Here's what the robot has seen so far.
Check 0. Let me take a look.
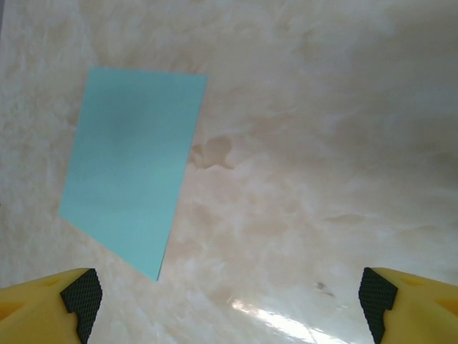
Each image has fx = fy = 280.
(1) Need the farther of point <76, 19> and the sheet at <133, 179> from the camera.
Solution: point <76, 19>
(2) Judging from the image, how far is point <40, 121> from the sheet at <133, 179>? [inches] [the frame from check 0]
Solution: approx. 9.0 in
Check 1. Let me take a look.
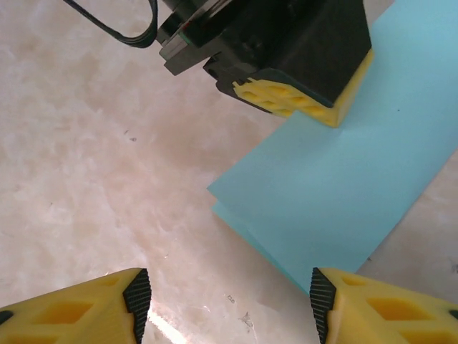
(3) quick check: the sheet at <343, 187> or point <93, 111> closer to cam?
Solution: the sheet at <343, 187>
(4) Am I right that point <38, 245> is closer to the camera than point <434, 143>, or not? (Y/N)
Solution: N
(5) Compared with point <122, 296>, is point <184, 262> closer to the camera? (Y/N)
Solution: N
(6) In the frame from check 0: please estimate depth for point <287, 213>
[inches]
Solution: approx. 7.7 in
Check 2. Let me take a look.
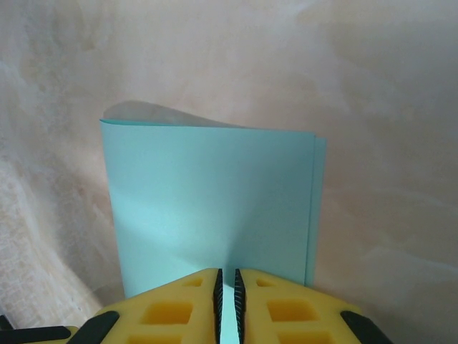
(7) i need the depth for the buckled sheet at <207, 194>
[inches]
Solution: approx. 3.6 in
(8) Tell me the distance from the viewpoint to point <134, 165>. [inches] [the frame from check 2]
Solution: approx. 4.4 in
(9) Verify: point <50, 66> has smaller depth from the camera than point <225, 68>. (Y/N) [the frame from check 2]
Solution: N
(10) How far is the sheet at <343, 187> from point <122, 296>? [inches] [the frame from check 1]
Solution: approx. 5.9 in
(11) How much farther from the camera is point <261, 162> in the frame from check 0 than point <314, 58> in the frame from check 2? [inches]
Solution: 5.7 in
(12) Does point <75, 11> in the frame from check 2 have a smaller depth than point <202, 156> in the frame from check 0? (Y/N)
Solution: Y
